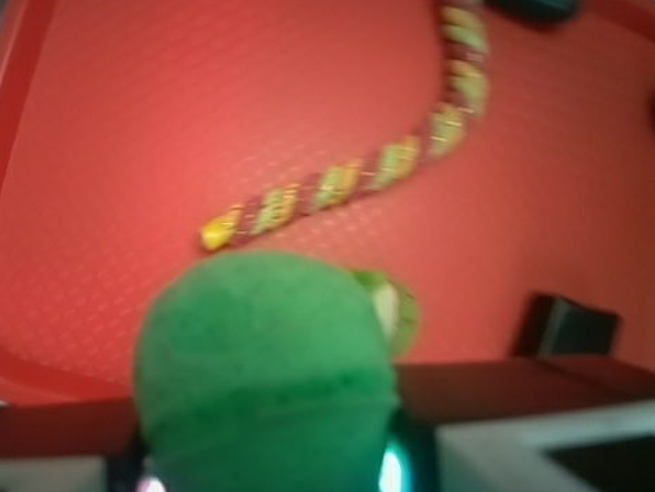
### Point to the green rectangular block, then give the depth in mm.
I can't answer that: there isn't a green rectangular block in the photo.

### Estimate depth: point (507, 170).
The picture puts point (507, 170) at a depth of 273 mm.

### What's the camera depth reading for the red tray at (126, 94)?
The camera sees the red tray at (126, 94) at a depth of 238 mm.

